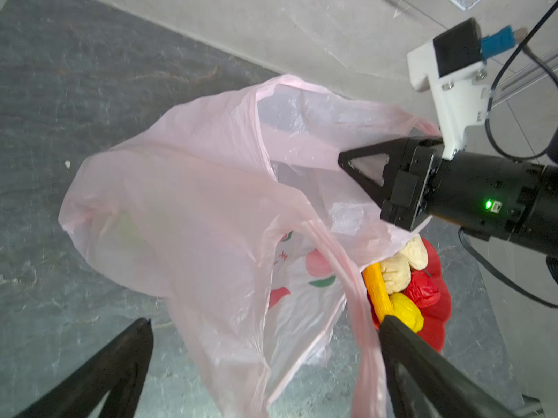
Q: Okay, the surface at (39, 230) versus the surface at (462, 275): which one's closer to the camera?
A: the surface at (39, 230)
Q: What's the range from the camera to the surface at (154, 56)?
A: ~43.1 centimetres
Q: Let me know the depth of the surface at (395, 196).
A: ~20.2 centimetres
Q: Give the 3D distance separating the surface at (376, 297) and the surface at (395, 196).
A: ~28.9 centimetres
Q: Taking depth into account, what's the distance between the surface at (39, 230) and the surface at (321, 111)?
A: ~37.3 centimetres
